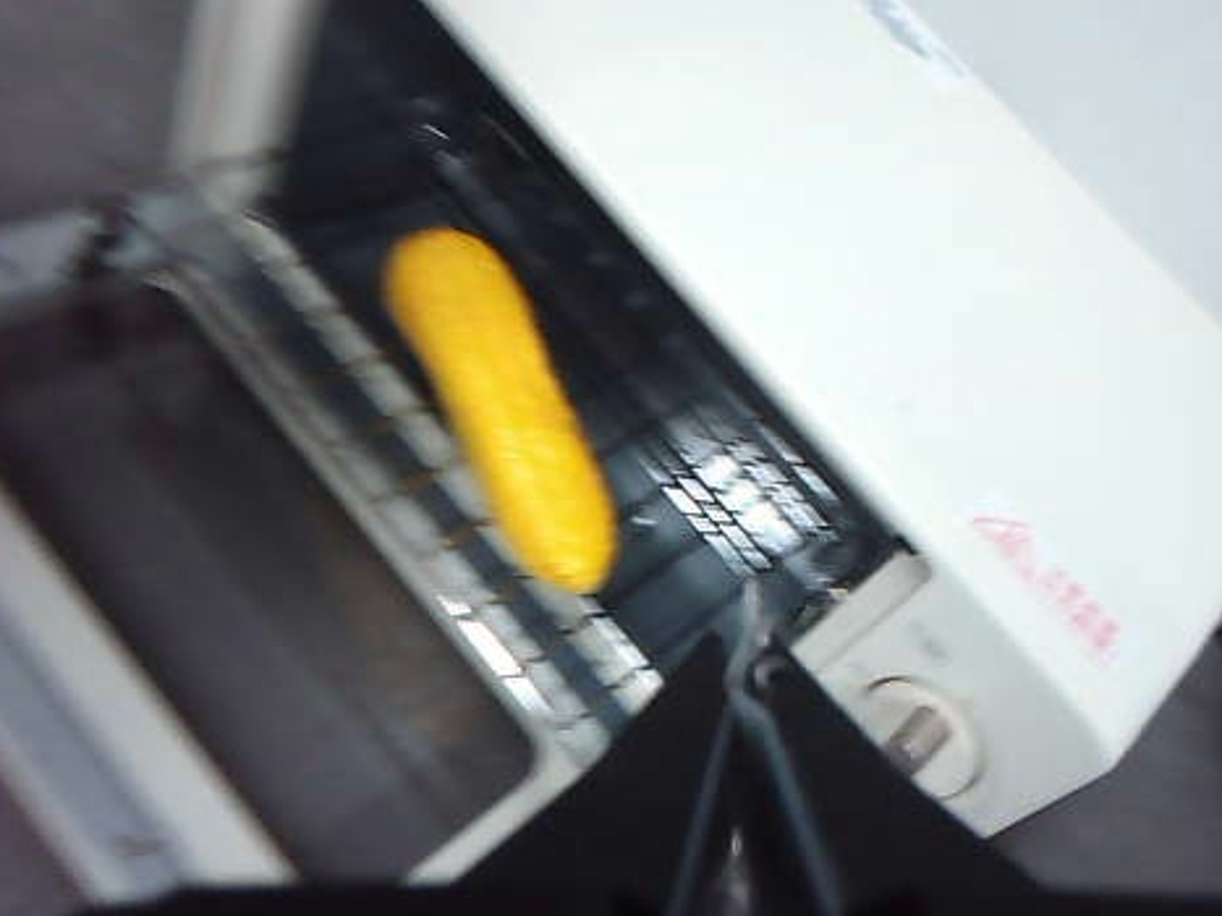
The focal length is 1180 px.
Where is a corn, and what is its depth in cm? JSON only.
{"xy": [503, 440], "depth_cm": 36.9}
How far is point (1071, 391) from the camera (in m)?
0.364
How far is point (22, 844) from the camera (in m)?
0.342
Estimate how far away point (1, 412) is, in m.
0.409
